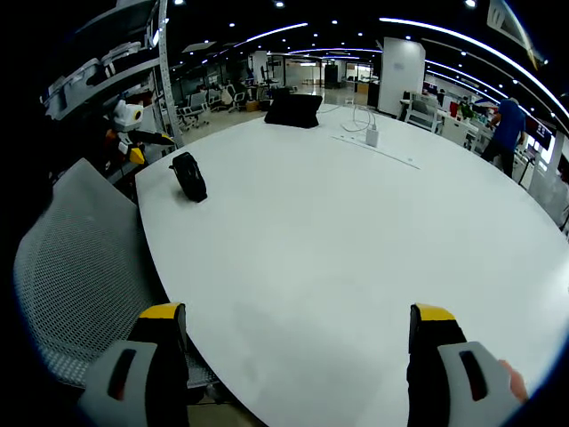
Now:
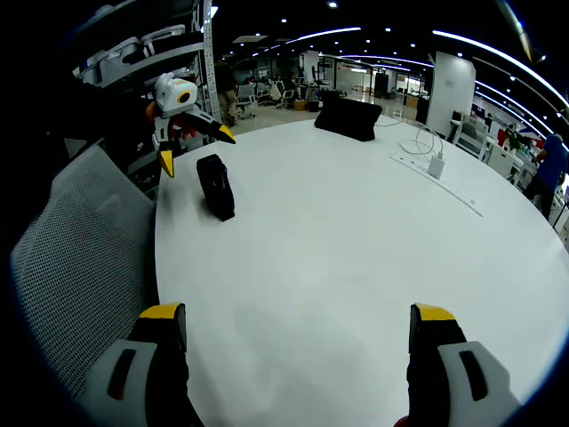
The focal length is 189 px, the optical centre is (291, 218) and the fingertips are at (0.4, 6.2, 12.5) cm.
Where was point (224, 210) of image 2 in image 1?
[200, 195]
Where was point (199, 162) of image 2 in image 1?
[174, 160]
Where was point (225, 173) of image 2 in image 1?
[196, 165]
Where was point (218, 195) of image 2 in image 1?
[193, 184]
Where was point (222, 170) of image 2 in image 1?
[194, 163]
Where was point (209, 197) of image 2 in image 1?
[185, 186]
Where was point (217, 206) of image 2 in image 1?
[193, 193]
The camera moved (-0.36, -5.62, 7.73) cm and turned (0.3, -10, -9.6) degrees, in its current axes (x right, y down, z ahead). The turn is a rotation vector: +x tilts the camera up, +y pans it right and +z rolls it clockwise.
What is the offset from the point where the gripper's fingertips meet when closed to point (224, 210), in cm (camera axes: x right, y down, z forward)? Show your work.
Same point in image 1: (200, 195)
Lens distortion: too large to triangulate
Depth ≈ 28.3 cm
Right of the camera ≈ -10.5 cm
Down from the camera ≈ -1.2 cm
From the fingertips = (right, down, depth) - fingertips = (-10.5, -1.2, 28.3) - (0.4, 6.2, 12.5) = (-10.9, -7.4, 15.8) cm
Between the fingers? no
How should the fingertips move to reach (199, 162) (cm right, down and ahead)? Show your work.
Same point in image 1: (174, 160)
Lens distortion: too large to triangulate
Depth ≈ 27.2 cm
Right of the camera ≈ -15.0 cm
Down from the camera ≈ -9.2 cm
From the fingertips = (right, down, depth) - fingertips = (-15.0, -9.2, 27.2) - (0.4, 6.2, 12.5) = (-15.4, -15.4, 14.7) cm
Between the fingers? no
